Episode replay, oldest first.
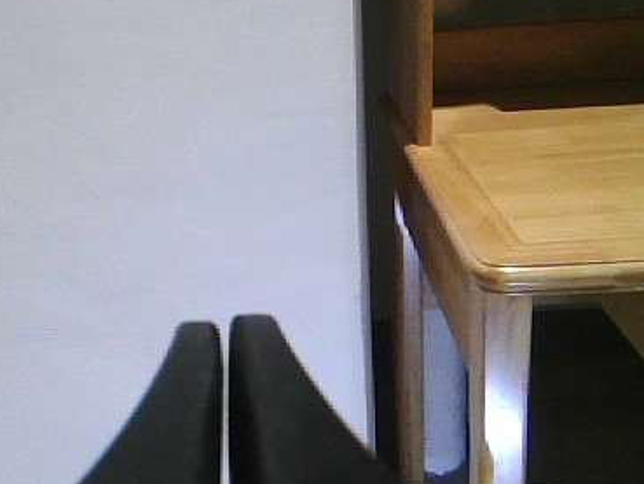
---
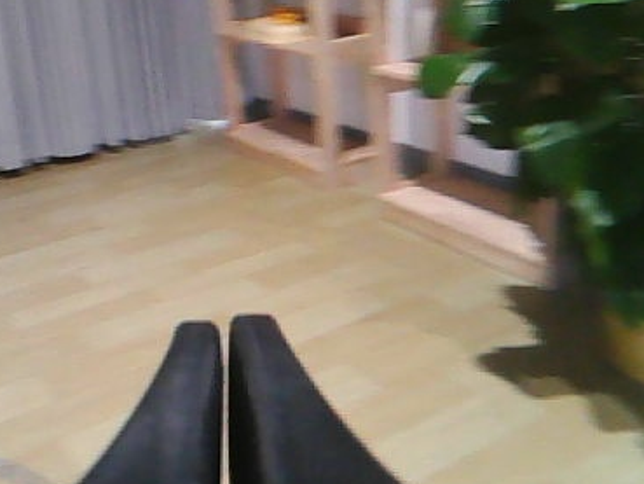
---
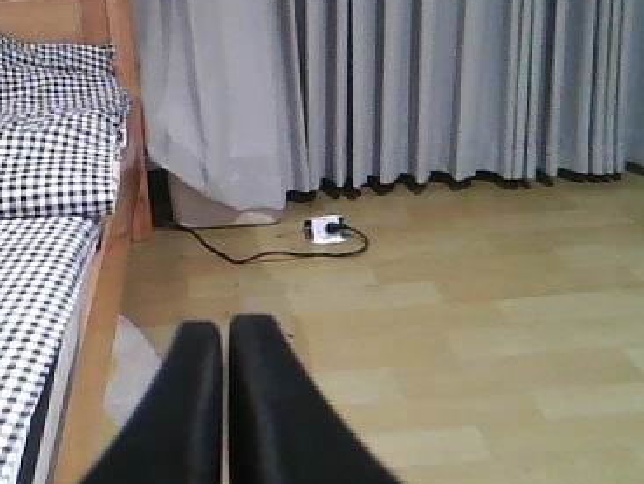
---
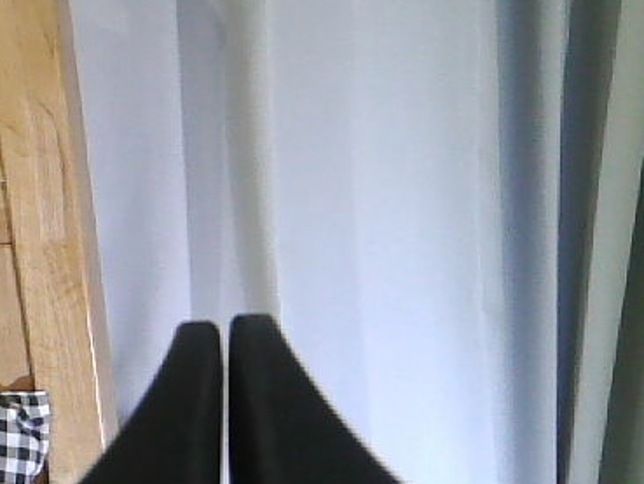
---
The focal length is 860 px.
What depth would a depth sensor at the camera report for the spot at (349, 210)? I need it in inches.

Roughly 34.3 in from the viewpoint.

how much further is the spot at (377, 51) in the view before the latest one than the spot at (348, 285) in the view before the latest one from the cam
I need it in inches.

I'd say 15.2 in.

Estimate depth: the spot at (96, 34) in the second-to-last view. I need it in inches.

Close to 75.9 in.

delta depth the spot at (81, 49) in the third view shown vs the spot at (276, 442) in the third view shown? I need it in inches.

Something like 70.8 in.

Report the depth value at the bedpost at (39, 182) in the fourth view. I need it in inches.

The bedpost at (39, 182) in the fourth view sits about 28.3 in away.

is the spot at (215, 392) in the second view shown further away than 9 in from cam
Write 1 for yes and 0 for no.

0

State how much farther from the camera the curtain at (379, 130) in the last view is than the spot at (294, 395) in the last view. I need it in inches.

Approximately 29.6 in.

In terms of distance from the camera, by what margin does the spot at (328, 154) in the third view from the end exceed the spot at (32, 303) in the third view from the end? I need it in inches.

My estimate is 27.5 in.

